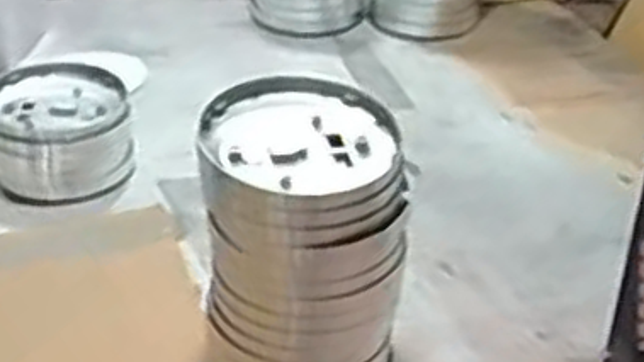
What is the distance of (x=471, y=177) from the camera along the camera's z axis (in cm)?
104.0

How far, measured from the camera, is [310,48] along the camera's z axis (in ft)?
4.207

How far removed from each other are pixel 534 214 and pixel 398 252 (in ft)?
0.884

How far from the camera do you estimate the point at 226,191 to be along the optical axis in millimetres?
711

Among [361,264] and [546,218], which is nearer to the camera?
[361,264]

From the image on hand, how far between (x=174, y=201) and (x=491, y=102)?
0.355 m

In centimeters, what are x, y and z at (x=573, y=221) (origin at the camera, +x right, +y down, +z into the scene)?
(21.9, 3.6, 98.5)

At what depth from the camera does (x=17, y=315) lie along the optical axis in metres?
0.885

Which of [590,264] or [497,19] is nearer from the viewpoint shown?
[590,264]

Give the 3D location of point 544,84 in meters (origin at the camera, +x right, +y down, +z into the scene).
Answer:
(0.231, -0.100, 1.179)

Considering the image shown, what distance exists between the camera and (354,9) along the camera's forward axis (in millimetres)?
1333

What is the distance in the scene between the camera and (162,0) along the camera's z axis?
4.525 feet

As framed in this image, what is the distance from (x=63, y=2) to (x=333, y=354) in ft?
2.451

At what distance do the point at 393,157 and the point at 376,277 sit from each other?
8.5cm

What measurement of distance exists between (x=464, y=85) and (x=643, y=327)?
2.628 ft

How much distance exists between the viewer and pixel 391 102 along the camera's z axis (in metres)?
1.203

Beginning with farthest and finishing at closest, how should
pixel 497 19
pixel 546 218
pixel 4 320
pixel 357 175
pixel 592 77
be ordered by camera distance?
pixel 497 19 → pixel 592 77 → pixel 546 218 → pixel 4 320 → pixel 357 175

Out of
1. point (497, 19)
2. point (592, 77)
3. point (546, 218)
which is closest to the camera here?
point (546, 218)

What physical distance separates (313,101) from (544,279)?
292mm

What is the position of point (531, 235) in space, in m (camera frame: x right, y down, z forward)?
(0.183, 0.048, 0.991)

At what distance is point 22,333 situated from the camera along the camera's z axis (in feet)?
2.844

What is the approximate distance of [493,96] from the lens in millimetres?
1186

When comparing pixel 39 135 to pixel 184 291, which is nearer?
pixel 184 291
